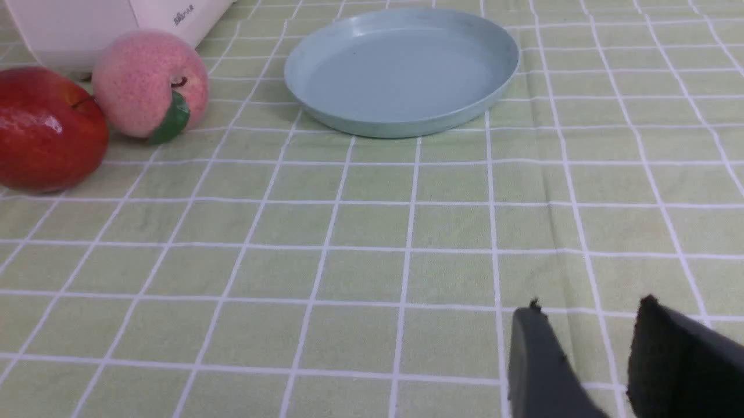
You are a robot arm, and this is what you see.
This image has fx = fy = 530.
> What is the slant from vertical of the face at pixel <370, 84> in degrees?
around 89 deg
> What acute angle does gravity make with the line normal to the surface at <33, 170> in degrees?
around 81 deg
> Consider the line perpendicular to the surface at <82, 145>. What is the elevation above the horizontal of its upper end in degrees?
around 5 deg
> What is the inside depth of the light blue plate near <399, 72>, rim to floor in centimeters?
around 1.4 cm
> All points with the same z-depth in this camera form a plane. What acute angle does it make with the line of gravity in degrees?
around 42 deg
